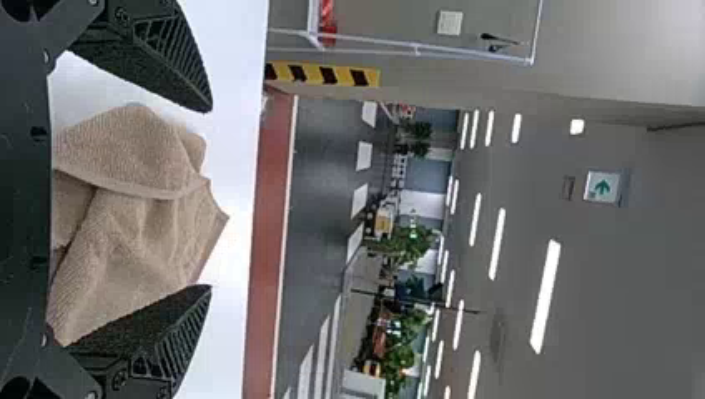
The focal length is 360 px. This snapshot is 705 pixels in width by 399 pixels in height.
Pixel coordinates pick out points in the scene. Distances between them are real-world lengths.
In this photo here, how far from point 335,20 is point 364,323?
10.887 metres

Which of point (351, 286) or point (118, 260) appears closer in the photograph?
point (118, 260)

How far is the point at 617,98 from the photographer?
1.860 m

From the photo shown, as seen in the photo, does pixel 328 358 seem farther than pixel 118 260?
Yes

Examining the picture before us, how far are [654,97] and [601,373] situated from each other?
2.141 meters

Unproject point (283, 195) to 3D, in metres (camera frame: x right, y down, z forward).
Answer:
(-0.602, -0.024, 3.144)

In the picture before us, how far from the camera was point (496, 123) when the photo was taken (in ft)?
25.603

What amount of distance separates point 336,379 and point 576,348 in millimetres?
5425

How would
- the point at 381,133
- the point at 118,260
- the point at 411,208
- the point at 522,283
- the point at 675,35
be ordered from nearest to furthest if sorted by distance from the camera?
the point at 118,260 → the point at 675,35 → the point at 522,283 → the point at 381,133 → the point at 411,208

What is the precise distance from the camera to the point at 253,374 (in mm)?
2970

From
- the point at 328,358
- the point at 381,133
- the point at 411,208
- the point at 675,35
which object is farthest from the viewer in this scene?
the point at 411,208

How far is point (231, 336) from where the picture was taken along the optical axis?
0.623m

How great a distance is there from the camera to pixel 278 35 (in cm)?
211.1

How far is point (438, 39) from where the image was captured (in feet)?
6.561

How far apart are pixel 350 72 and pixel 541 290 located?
350.4 centimetres

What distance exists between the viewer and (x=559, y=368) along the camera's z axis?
346.1 cm

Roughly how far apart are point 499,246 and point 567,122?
2795 millimetres

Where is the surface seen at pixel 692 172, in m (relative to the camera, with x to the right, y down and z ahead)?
(2.029, -0.155, 2.130)

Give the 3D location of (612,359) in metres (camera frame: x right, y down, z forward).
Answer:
(1.939, 1.208, 2.656)

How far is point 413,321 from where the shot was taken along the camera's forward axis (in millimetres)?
13614

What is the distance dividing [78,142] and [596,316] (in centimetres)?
364.1

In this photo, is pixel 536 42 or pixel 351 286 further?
pixel 351 286

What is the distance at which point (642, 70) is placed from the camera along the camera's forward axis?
182.7 centimetres
